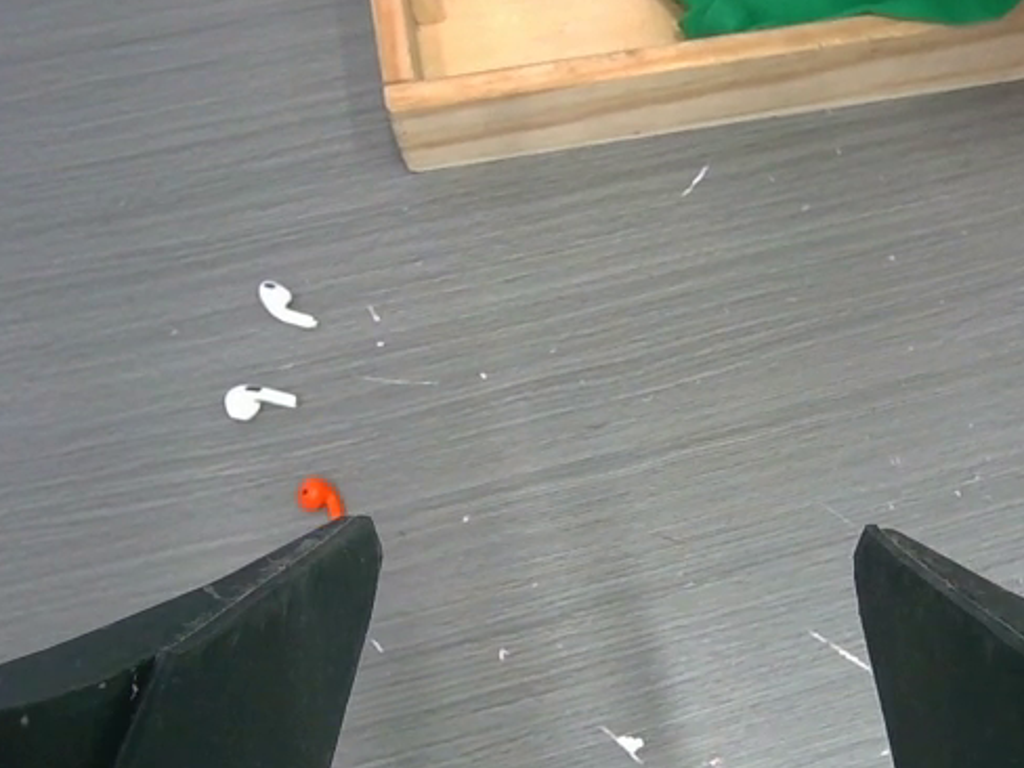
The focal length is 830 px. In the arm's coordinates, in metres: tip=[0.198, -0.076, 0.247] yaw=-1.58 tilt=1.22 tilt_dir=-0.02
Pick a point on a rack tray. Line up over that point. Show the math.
Rack tray: pixel (586, 95)
Where the gripper would land: (605, 652)
Gap right in the image ≈ -0.012 m
Gap up in the image ≈ 0.269 m
Image right, in the arm's axes = (cos(yaw), sin(yaw)) = (cos(-1.58), sin(-1.58)) = (-0.009, -1.000)
Image up, in the arm's axes = (-sin(yaw), cos(yaw)) = (1.000, -0.009)
Move = gap right * image right + gap up * image up = -0.012 * (-0.009, -1.000) + 0.269 * (1.000, -0.009) = (0.269, 0.010) m
Goal = tip + move = (0.198, -0.076) + (0.269, 0.010) = (0.467, -0.066) m
Distance to move = sqrt(0.269^2 + 0.010^2) = 0.269 m
Lined up before moving (within 0.02 m)? 0.269 >= 0.02, so no
